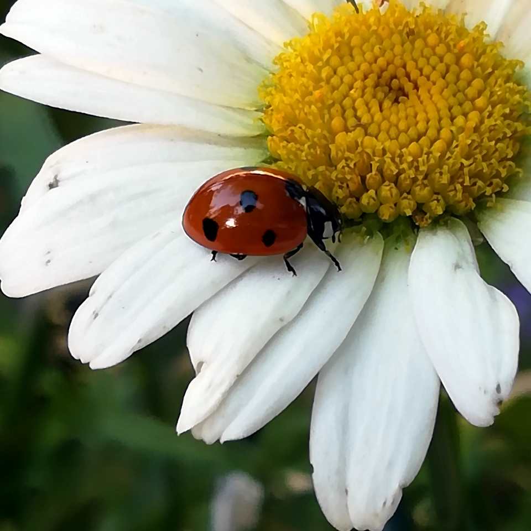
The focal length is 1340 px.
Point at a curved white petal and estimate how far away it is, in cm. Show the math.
Position in the image: (138, 153)
Edges: (42, 168), (263, 140)
Apparent size = √((263 - 42)² + (168 - 140)²) = 223 px
True size ≈ 1.1 cm
Distance = focal length × true size / apparent size = 1340 × 1.1 / 223 = 6.6 cm
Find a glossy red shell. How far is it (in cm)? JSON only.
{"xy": [242, 221], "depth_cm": 6.2}
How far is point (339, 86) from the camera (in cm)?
6.8
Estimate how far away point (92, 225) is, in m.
0.063
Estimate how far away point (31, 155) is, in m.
0.085
